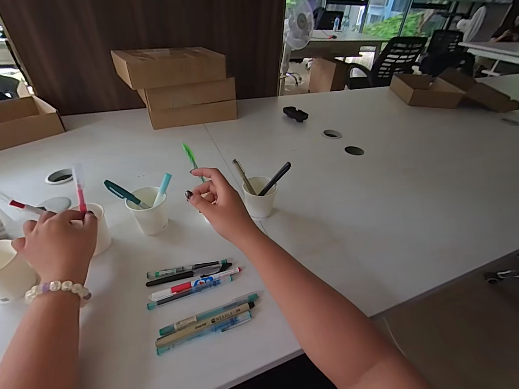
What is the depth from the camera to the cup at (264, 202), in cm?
53.6
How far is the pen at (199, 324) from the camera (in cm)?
35.7
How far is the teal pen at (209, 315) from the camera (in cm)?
36.9
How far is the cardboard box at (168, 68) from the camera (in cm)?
80.5
